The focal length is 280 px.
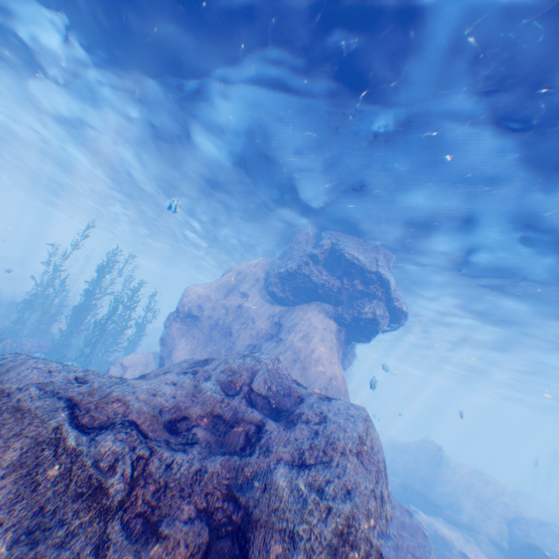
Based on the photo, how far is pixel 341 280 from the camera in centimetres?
1336

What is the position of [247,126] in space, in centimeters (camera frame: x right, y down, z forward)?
(-116, -556, 1013)

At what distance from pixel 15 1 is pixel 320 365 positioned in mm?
16197

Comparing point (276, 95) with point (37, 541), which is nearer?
point (37, 541)

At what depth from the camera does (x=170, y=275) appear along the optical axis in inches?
2655

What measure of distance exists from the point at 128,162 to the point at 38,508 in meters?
18.1

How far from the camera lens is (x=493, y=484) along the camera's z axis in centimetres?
2052

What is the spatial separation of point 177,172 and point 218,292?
7.09 meters

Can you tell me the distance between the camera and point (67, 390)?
414 cm

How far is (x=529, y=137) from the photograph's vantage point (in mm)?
6781

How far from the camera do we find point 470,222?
10.3m

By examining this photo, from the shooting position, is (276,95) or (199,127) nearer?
(276,95)

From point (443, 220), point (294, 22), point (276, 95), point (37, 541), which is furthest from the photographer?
point (443, 220)

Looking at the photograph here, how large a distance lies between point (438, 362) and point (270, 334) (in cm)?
3457

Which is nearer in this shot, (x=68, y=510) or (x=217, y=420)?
(x=68, y=510)

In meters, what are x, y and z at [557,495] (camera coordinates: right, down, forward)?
(64.20, 49.89, 64.50)

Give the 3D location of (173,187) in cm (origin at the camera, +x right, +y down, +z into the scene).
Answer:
(-676, -587, 1781)

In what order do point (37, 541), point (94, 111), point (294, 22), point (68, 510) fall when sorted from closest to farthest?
point (37, 541)
point (68, 510)
point (294, 22)
point (94, 111)

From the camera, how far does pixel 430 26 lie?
5.56m

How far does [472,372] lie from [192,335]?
37460 mm

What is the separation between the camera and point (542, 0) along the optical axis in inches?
184

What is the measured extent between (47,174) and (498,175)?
34.1 m

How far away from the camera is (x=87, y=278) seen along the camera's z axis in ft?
207
